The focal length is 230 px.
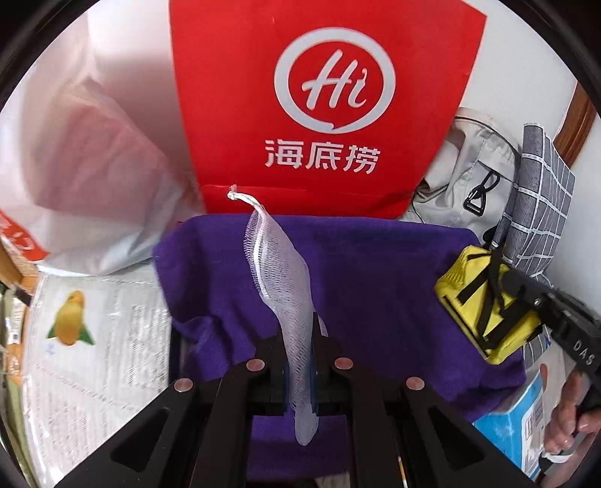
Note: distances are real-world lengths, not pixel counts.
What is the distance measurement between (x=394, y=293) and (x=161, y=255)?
21.6 cm

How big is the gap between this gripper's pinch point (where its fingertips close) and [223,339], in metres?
0.073

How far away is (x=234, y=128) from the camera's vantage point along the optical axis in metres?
0.149

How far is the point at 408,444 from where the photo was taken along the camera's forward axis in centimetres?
4.4

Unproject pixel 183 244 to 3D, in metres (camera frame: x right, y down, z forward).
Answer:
(-0.095, -0.014, 0.177)

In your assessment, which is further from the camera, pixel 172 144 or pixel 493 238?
pixel 493 238

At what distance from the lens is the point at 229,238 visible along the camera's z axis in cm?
20.0

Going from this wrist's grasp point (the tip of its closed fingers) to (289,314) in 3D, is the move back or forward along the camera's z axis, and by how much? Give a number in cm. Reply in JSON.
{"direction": "back", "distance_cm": 3.5}

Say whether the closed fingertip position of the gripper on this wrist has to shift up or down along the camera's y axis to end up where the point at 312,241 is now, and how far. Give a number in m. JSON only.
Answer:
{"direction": "up", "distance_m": 0.053}

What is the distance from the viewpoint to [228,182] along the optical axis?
0.639 feet

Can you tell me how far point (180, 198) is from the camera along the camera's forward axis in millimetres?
209

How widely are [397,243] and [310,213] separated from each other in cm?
9.9

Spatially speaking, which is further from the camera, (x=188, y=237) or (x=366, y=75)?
(x=188, y=237)

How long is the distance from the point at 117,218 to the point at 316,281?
184mm

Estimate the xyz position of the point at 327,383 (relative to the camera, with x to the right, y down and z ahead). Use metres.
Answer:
(0.010, 0.041, 0.070)

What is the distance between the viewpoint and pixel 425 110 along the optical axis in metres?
0.135

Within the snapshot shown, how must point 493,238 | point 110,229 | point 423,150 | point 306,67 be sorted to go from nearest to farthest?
1. point 306,67
2. point 110,229
3. point 423,150
4. point 493,238

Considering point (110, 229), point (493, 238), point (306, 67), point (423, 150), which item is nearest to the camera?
point (306, 67)

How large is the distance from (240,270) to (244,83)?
6.06 inches

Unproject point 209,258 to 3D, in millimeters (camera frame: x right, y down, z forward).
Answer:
(-77, -2, 194)

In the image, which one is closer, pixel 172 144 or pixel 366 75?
pixel 366 75

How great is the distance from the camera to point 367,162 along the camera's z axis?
0.181m

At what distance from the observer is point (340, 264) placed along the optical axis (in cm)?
22.2

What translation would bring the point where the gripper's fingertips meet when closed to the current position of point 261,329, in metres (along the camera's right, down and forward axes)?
(-0.028, 0.021, 0.052)

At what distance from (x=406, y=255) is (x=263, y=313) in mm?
165

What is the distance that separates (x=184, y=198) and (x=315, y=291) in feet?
0.536

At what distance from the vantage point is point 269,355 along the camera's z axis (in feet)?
0.268
